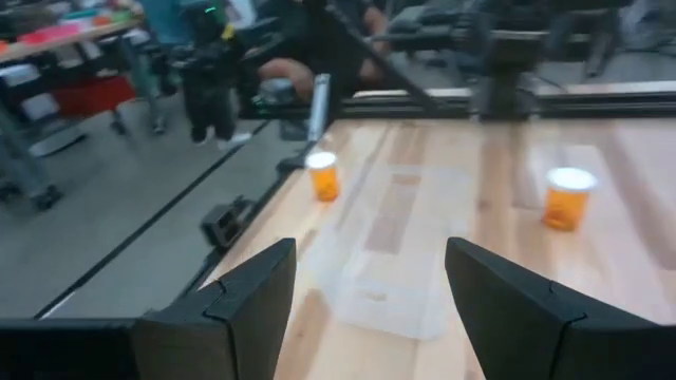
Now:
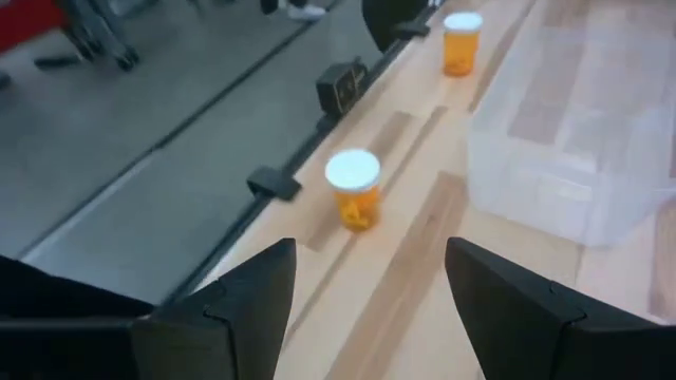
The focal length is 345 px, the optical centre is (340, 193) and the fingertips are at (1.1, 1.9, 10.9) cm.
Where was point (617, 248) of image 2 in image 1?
[443, 337]
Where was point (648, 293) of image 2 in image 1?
[464, 372]
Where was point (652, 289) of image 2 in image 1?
[467, 370]
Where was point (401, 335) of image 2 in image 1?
out of view
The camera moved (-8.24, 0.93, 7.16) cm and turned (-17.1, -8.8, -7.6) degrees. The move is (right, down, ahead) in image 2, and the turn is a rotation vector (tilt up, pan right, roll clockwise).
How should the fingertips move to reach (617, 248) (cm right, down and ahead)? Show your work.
In image 1: (443, 337)
Lens distortion: small
Without the rotation = (443, 337) rotated by (17.1, 8.8, 7.6) degrees = (480, 246)
Shift in x = 480 − 617 = -137 px
Pixels from centre = 480 − 340 = 140 px
Depth = (focal length × move right − pixels from centre × move ahead) ÷ shift = (345 × (-8.24) − 140 × 7.16) ÷ (-137) = (-2842.8 − 1002.4) ÷ (-137) = -3845.2 ÷ (-137) = 28.1 cm
Right of the camera ≈ 22.9 cm
Down from the camera ≈ 4.5 cm
Offset = (right, down, depth) − fingertips = (22.9, 4.5, 28.1) − (1.1, 1.9, 10.9) = (21.8, 2.6, 17.2) cm
Between the fingers? no
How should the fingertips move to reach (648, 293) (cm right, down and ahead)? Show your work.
In image 1: (464, 372)
Lens distortion: small
Without the rotation = (464, 372) rotated by (17.1, 8.8, 7.6) degrees = (493, 280)
Shift in x = 493 − 648 = -155 px
Pixels from centre = 493 − 340 = 153 px
Depth = (focal length × move right − pixels from centre × move ahead) ÷ shift = (345 × (-8.24) − 153 × 7.16) ÷ (-155) = (-2842.8 − 1095.48) ÷ (-155) = -3938.28 ÷ (-155) = 25.4 cm
Right of the camera ≈ 23.0 cm
Down from the camera ≈ 7.5 cm
Offset = (right, down, depth) − fingertips = (23.0, 7.5, 25.4) − (1.1, 1.9, 10.9) = (21.9, 5.6, 14.5) cm
Between the fingers? no
